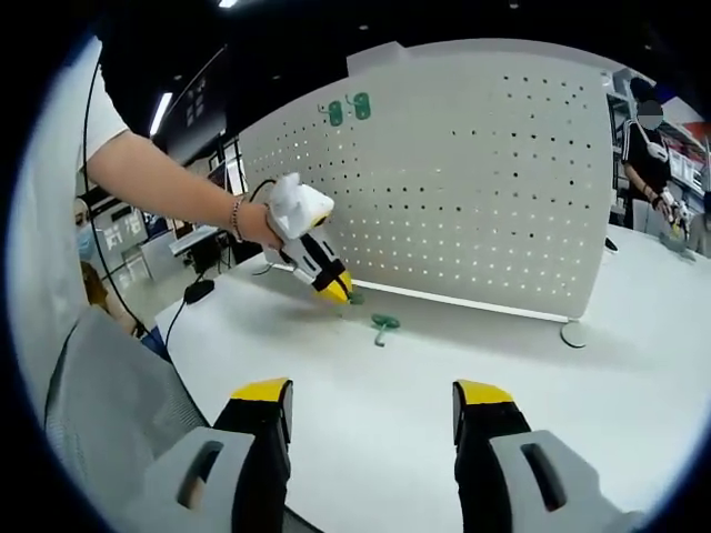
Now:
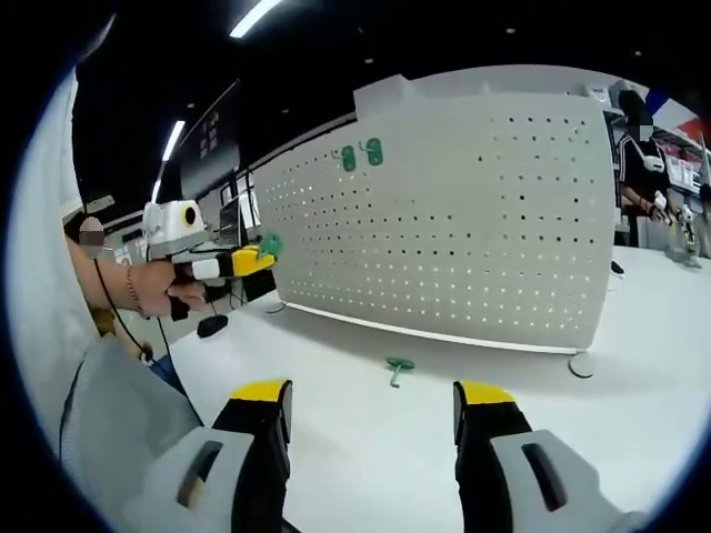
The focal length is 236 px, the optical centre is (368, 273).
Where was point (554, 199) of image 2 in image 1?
[549, 159]
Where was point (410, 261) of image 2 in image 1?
[397, 216]
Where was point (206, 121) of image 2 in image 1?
[193, 88]
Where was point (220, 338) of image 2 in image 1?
[207, 303]
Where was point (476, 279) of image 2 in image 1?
[465, 236]
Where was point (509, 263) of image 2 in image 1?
[500, 221]
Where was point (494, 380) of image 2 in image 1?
[483, 342]
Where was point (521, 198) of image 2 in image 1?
[514, 155]
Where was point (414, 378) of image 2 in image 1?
[400, 336]
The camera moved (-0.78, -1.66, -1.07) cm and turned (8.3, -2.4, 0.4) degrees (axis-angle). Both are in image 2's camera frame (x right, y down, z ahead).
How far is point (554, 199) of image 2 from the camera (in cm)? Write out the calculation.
Same point in image 1: (549, 159)
Lens distortion: too large to triangulate
Depth ≈ 21.5 cm
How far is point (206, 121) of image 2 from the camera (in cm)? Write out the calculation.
Same point in image 1: (193, 88)
Lens distortion: too large to triangulate
Depth ≈ 62.5 cm
